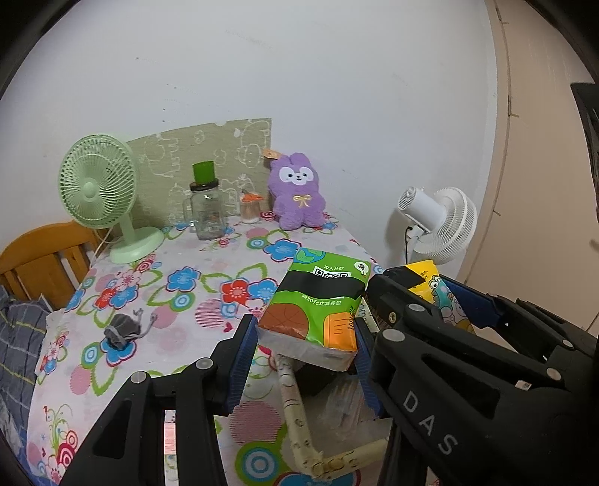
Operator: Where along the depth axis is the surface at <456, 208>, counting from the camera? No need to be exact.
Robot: 61 cm
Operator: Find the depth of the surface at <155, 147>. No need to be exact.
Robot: 48 cm
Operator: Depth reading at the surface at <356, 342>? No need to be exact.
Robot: 10 cm
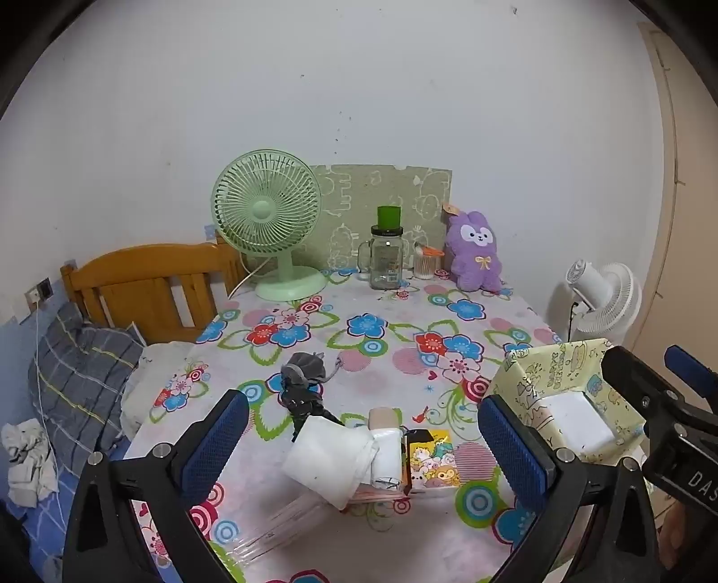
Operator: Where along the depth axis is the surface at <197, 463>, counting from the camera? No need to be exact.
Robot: 6 cm
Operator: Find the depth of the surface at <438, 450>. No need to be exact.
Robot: 25 cm
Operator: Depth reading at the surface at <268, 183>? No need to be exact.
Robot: 43 cm
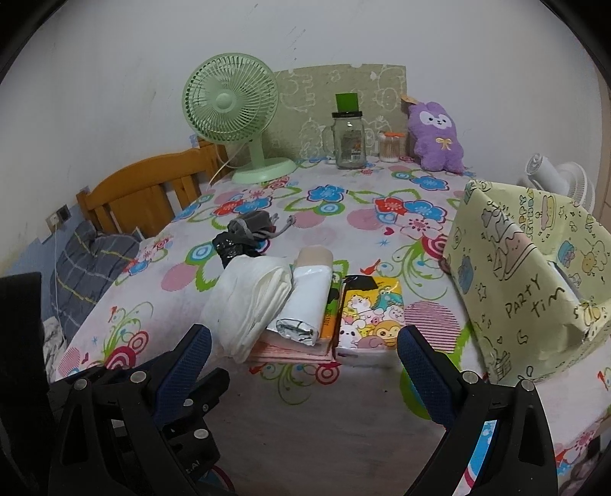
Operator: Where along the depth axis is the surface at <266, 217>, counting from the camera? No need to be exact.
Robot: 30 cm
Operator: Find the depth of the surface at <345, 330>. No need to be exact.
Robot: 16 cm
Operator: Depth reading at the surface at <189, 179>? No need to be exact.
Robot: 70 cm
